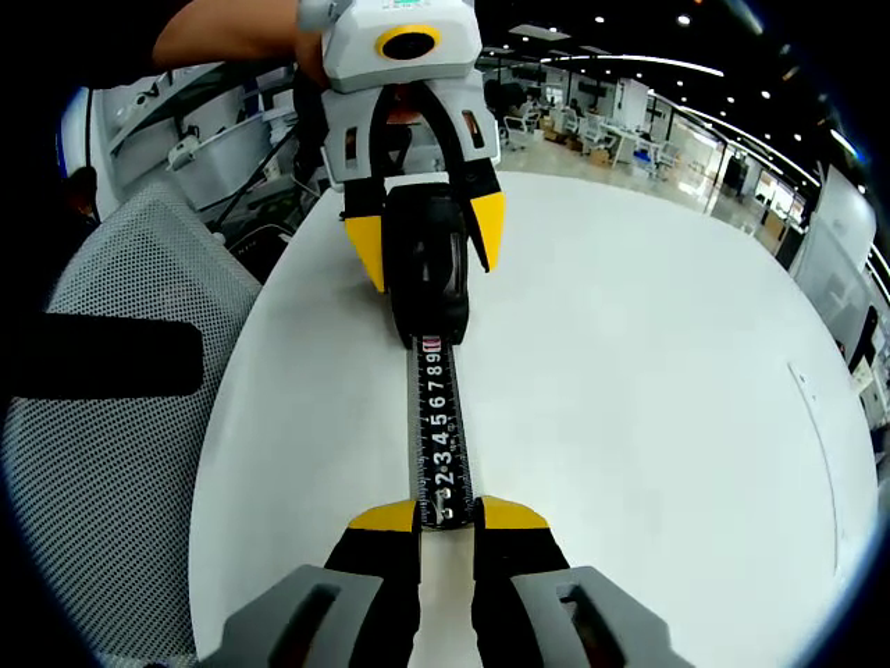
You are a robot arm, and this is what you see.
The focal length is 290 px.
Set the gripper width for the tape measure: how wide is it?
A: 5.0 centimeters
B: 2.3 centimeters
B
